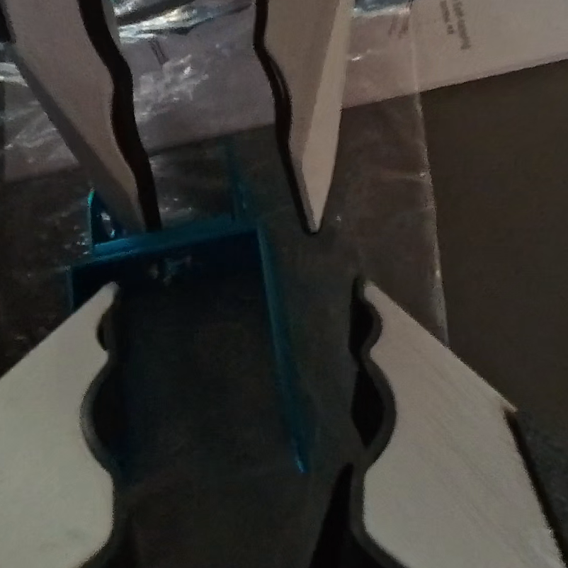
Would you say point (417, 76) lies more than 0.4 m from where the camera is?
No

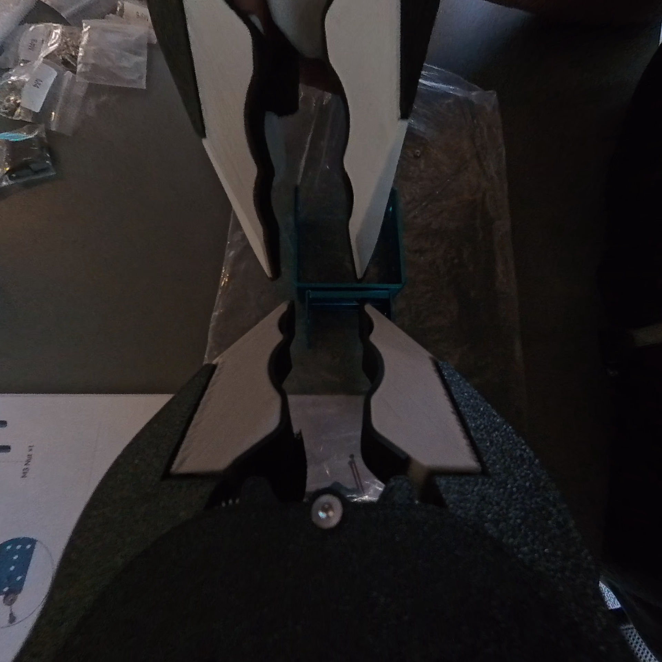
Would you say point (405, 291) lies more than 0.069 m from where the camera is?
Yes

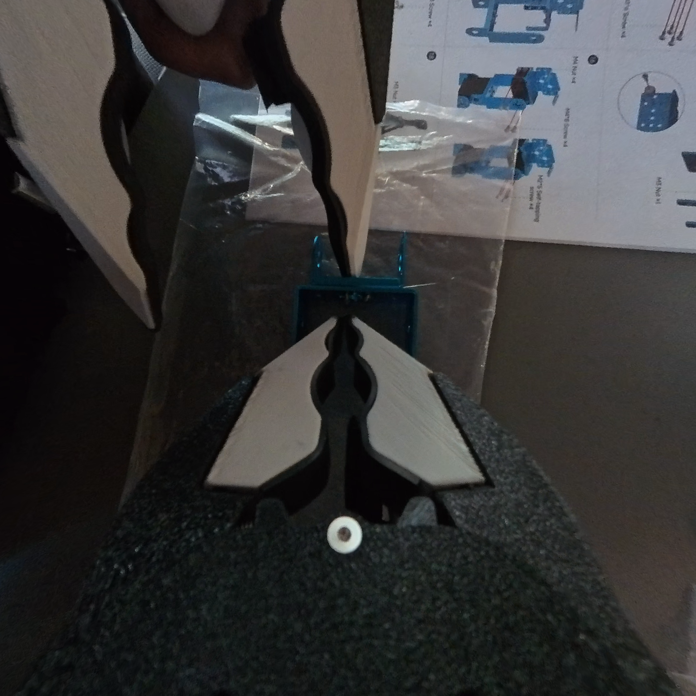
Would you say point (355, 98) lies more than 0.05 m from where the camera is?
Yes

